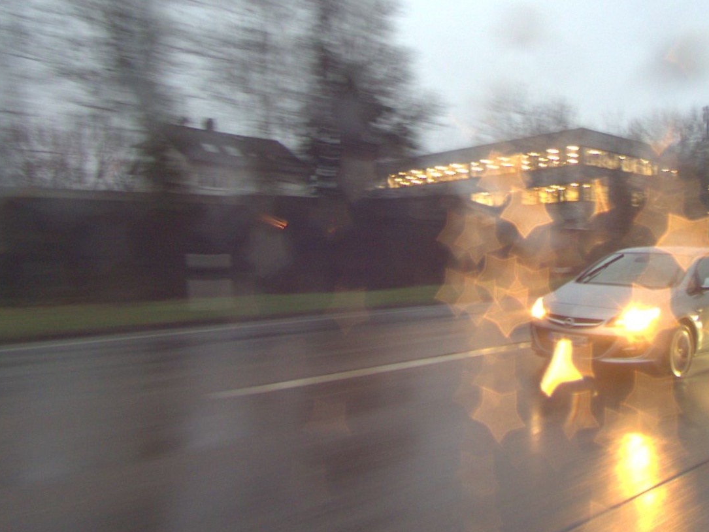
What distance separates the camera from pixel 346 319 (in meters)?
12.2

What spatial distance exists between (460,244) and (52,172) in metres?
15.5

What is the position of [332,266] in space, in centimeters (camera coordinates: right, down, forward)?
(-67, 0, 2002)

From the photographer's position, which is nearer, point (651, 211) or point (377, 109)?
point (377, 109)

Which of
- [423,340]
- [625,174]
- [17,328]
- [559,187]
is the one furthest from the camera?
[625,174]

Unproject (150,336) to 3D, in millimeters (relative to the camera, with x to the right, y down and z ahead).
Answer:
(-3099, 1027, 10099)

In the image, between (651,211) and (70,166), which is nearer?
(70,166)

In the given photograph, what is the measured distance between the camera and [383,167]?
898 inches

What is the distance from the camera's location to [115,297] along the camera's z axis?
15162 millimetres

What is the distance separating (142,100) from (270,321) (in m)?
7.19

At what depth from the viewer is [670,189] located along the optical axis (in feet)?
134

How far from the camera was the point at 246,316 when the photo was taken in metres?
12.2

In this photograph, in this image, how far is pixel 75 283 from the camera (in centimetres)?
1724

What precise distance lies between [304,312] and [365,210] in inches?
337

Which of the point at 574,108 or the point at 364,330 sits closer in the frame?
the point at 364,330

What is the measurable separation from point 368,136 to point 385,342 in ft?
43.1

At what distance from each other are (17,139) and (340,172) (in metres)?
9.93

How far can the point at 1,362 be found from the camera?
26.5 ft

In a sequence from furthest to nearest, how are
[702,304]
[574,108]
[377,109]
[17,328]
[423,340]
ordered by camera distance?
[574,108] > [377,109] > [17,328] > [423,340] > [702,304]

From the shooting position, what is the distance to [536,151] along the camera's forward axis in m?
32.2

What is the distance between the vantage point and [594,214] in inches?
1495

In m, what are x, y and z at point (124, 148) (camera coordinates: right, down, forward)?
(-5.43, -2.69, 15.51)

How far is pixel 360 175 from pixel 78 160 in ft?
29.0
